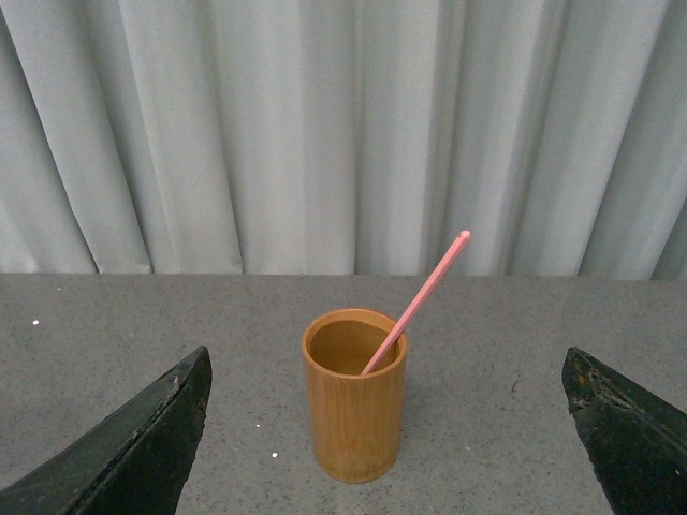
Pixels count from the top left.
Along the gripper's forward direction, how far do the fingertips have left to the single salmon-pink chopstick, in mm? A rough figure will do. Don't use digits.
one hundred eighty-five millimetres
Does reaching the single salmon-pink chopstick mean moving the hand left or right?
right
pointing at the holder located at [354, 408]: required horizontal and vertical move
I need it in mm. A rough figure will do. Don't use digits.
left: zero millimetres, down: one hundred eighty-two millimetres
How far is the holder beyond where the jaws currently end, along the gripper axis, in mm? A rough figure will do. Don't use digits.
one hundred forty-four millimetres
